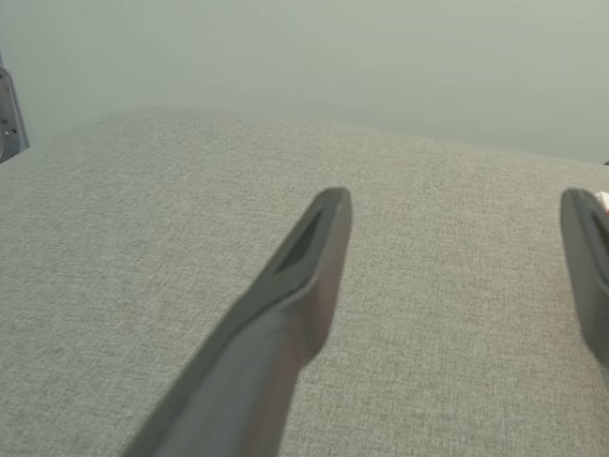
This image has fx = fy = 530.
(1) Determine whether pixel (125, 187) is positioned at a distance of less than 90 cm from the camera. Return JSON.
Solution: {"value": true}
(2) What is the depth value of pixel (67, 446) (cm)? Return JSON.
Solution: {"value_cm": 21.9}
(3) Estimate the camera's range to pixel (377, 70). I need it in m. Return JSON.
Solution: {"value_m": 0.702}
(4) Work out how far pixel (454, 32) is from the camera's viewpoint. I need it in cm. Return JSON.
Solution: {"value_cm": 64.8}
